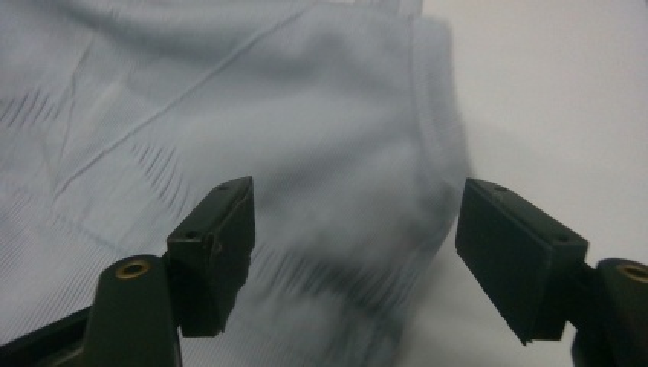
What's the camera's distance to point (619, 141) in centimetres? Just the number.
18.9
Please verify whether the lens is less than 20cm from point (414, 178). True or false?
True
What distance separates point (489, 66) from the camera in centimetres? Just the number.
22.2
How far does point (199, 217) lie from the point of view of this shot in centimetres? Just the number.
7.6
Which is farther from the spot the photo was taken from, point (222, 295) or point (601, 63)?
point (601, 63)
